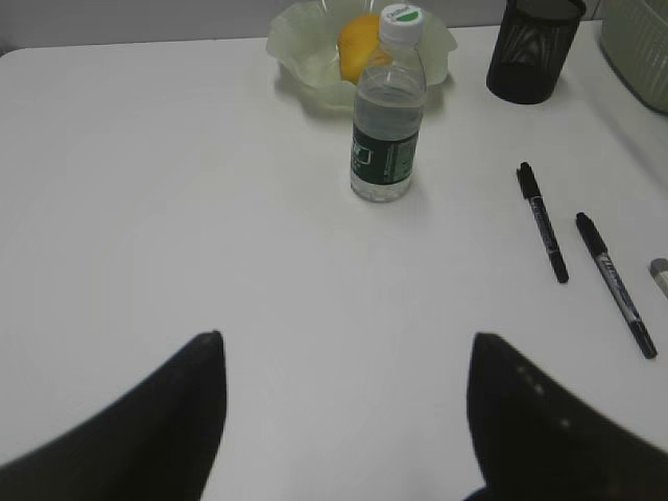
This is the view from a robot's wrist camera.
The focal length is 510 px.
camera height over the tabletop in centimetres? 35.1
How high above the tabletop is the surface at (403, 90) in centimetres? 12.1
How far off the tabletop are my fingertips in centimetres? 23.8
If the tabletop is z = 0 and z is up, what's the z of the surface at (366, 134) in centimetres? 7.7
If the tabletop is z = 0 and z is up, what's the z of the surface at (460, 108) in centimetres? 0.0
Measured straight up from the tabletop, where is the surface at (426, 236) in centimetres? 0.0
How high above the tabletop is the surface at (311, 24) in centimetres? 3.5
